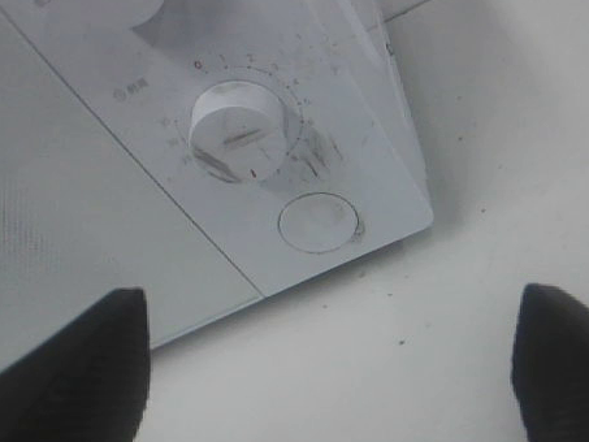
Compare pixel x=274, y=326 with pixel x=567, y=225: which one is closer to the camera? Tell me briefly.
Comparing how far pixel x=274, y=326 and pixel x=567, y=225 are from the camera, the nearer is pixel x=567, y=225.
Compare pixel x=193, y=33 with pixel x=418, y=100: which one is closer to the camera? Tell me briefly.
Comparing how far pixel x=193, y=33 and pixel x=418, y=100 are from the camera, the nearer is pixel x=193, y=33.
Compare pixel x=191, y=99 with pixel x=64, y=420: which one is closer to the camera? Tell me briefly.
Comparing how far pixel x=191, y=99 and pixel x=64, y=420 are from the camera, the nearer is pixel x=64, y=420.
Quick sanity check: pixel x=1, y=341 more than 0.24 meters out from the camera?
yes
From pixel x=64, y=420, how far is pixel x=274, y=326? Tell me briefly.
The direct distance between pixel x=64, y=420 and pixel x=274, y=326 works out to 0.244 meters.
